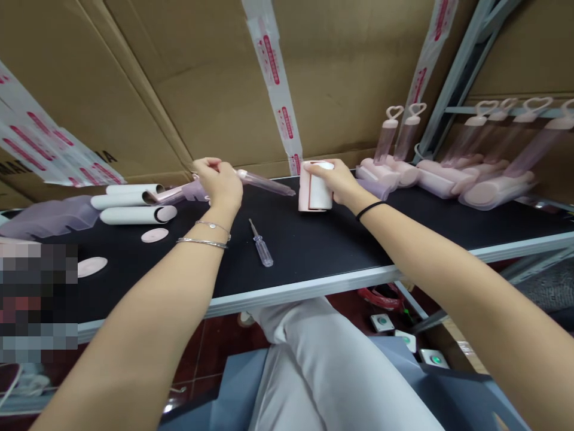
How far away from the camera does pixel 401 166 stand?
383mm

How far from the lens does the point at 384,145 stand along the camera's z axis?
0.35 meters

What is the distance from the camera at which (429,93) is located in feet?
1.38

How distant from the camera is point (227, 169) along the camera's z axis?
10.86 inches

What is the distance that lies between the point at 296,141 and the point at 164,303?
1.534 ft

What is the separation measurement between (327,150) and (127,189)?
48.0cm

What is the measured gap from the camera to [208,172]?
273 millimetres

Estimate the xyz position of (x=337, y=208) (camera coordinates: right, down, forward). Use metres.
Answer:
(0.097, -0.018, 0.355)

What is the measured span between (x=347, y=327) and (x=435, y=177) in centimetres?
41.4

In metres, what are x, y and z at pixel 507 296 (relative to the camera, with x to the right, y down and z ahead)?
(0.188, 0.091, 0.155)

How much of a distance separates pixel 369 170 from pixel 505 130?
0.773 feet

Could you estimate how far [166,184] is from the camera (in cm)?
48.3

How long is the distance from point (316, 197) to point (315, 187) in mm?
21

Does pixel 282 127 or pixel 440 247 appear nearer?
pixel 440 247

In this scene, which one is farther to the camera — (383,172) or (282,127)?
(282,127)

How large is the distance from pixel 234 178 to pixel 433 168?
38.2 centimetres

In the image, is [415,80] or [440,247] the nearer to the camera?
[440,247]

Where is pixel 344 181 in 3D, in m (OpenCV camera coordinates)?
(0.086, -0.067, 0.274)

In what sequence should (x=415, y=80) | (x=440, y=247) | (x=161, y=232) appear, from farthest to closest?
(x=415, y=80), (x=161, y=232), (x=440, y=247)

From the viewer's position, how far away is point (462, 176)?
32.0 centimetres

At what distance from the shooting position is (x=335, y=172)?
0.938 feet

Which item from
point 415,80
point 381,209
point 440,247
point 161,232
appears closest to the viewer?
point 440,247

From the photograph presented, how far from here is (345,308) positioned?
99.5cm
